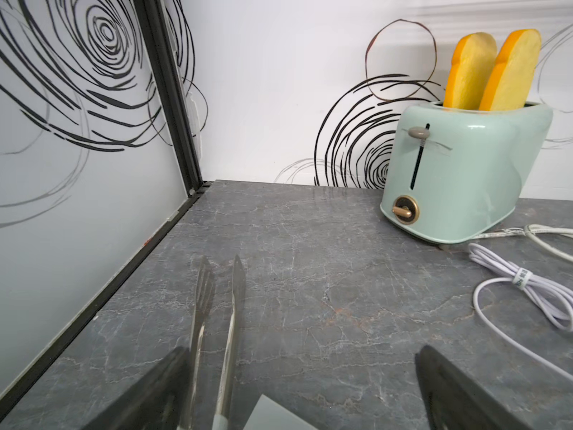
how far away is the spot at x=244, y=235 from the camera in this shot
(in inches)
14.8

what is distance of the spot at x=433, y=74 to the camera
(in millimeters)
413

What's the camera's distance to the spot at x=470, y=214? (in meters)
0.293

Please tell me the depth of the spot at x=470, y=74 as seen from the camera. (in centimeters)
30.9

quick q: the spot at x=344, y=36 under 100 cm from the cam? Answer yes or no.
yes

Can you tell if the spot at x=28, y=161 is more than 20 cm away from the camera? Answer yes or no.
yes

